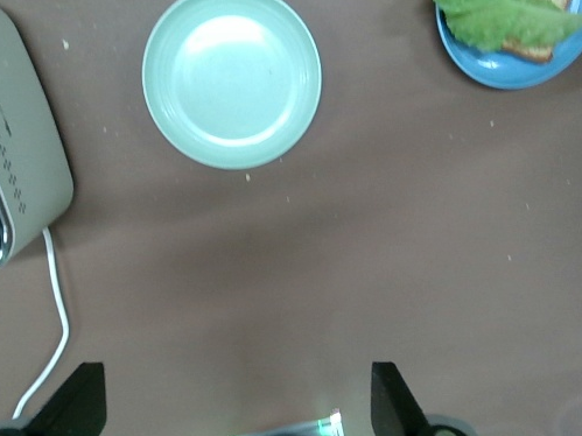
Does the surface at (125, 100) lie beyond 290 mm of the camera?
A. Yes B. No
A.
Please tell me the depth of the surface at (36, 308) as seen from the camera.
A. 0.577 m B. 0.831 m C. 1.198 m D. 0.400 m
A.
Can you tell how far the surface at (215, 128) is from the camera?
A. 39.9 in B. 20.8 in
B.
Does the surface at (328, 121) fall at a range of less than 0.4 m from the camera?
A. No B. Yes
A.
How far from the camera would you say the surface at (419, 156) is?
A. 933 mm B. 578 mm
B.
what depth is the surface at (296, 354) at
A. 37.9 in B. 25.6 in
B.
